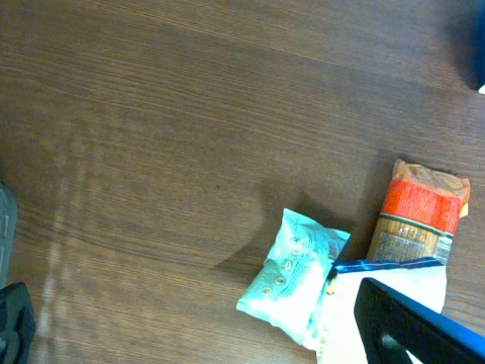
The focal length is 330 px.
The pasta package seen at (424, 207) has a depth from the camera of 35.3 cm.
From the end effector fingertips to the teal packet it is 26.9 cm.
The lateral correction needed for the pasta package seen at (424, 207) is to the right.
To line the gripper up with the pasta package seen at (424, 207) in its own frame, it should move 24.8 cm right and 10.7 cm down.
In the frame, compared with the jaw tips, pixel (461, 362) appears lower.
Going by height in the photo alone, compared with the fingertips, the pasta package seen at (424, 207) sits higher.
